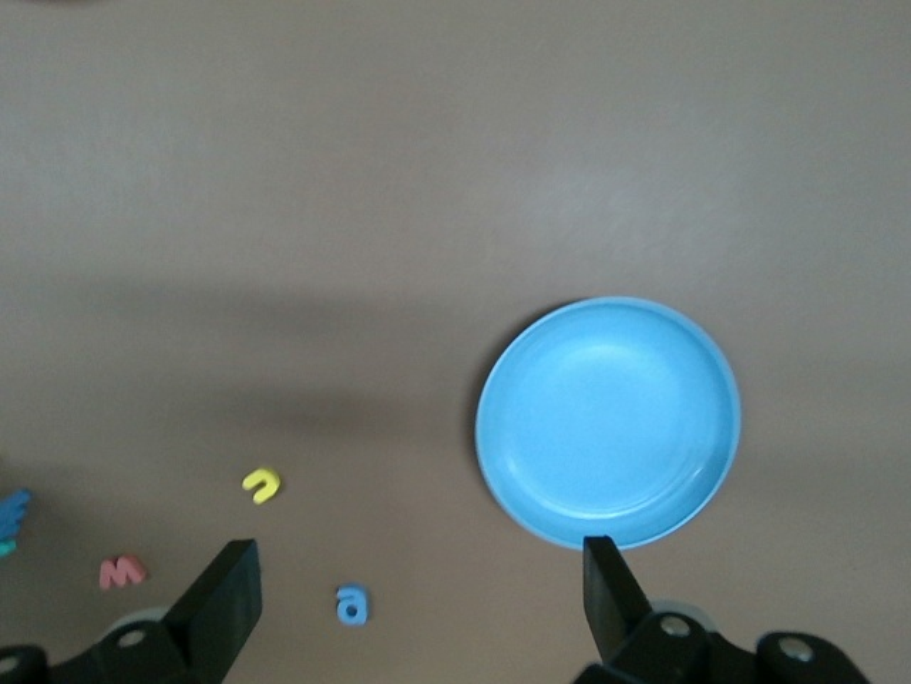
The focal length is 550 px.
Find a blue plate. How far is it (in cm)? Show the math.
Position in the image: (608, 426)
Opposite edges: (477, 423), (739, 423)
Size in pixels = 739 - 477 = 262 px
True size ≈ 19.8 cm
Depth = focal length × true size / size in pixels = 550 × 19.8 / 262 = 41.6 cm
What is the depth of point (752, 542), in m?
0.454
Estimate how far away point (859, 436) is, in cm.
43.9
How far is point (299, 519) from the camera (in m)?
0.454
